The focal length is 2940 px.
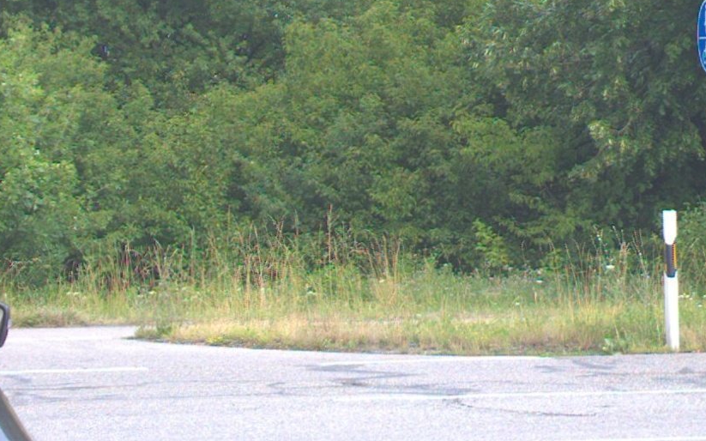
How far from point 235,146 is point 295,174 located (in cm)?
77

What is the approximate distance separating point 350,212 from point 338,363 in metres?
11.7

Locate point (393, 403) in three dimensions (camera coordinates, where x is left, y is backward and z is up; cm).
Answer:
(-23, -1669, -103)

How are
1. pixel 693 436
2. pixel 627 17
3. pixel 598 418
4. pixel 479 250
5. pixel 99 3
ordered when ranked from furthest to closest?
pixel 99 3, pixel 479 250, pixel 627 17, pixel 598 418, pixel 693 436

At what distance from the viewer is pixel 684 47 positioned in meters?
30.6

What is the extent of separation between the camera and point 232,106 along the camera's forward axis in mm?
34099

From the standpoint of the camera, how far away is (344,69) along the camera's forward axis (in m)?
34.0

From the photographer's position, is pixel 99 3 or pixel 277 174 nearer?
pixel 277 174

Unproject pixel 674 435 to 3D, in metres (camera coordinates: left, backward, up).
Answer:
(-1.58, -14.40, -1.05)

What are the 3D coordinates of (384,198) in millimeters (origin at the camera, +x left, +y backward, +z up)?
(-345, -32442, 236)

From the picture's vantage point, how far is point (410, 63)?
33.5 meters

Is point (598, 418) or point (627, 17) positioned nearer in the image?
point (598, 418)

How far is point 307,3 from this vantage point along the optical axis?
35575 millimetres

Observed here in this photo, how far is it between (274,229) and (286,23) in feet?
14.2

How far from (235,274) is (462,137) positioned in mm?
2870

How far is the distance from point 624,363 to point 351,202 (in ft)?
43.5

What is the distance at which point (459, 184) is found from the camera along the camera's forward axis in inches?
1266

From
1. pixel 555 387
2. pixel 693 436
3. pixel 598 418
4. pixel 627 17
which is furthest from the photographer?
pixel 627 17

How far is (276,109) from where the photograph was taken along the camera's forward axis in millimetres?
33994

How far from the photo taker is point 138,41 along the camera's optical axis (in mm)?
36110

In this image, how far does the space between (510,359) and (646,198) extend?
10.7 metres

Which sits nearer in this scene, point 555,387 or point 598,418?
point 598,418

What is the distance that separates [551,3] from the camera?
32825mm
